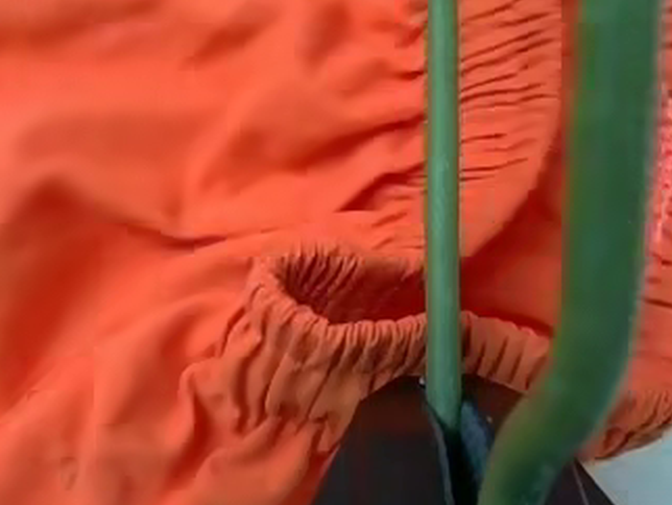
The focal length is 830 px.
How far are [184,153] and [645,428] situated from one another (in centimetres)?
7.3

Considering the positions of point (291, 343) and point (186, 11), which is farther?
point (186, 11)

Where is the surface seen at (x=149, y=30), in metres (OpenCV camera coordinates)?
(-0.028, -0.033, 0.128)

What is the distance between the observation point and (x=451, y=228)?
0.093m

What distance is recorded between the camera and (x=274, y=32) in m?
0.121

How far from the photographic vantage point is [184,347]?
10.7cm

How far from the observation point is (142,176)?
12.2cm

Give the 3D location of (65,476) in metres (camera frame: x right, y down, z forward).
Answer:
(-0.036, 0.030, 0.109)

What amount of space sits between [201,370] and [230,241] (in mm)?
21

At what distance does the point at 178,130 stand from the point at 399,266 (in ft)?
0.144

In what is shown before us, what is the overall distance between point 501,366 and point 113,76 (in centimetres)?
7.5

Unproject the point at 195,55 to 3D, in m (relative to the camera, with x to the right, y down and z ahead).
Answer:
(-0.021, -0.029, 0.125)

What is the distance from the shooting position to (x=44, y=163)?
12.3cm

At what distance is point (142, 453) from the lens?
0.336ft

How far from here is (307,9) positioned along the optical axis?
0.120 m

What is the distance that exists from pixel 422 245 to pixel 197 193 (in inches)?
1.39

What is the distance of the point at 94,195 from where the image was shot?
0.122m

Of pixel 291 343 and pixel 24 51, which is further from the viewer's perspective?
pixel 24 51

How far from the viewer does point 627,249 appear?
0.058 metres

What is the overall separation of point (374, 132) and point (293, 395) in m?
0.041
